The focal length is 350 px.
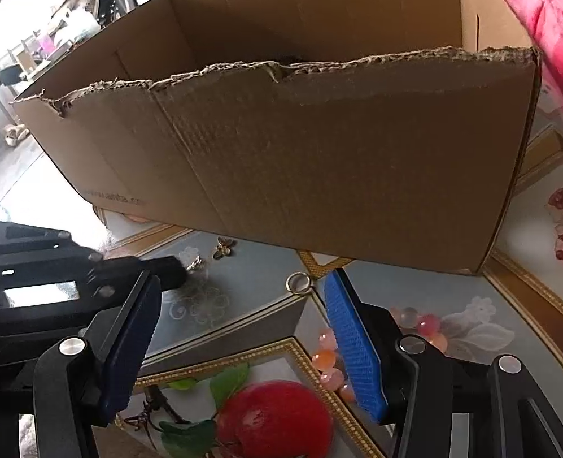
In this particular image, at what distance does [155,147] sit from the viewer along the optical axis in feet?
0.517

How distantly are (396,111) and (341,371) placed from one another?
0.348 feet

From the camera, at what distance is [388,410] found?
70 mm

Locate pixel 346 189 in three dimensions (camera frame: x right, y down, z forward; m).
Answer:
(0.026, -0.015, 0.135)

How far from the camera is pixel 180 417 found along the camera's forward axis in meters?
0.143

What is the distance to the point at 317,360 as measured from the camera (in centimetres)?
14.4

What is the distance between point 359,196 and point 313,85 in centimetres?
5.1

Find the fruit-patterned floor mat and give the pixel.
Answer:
(536,331)

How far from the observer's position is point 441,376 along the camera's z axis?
0.070 metres

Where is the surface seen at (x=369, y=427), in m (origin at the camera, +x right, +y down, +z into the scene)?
(0.038, 0.082, 0.124)

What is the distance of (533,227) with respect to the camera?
153 millimetres

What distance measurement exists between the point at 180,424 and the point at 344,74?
15.9 cm

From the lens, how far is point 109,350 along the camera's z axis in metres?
0.070

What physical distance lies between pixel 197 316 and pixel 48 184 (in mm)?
268

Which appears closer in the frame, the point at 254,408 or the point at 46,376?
the point at 46,376

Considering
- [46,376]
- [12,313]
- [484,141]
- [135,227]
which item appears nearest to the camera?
[46,376]

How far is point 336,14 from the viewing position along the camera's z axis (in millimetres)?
268

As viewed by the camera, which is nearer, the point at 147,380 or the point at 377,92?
the point at 377,92
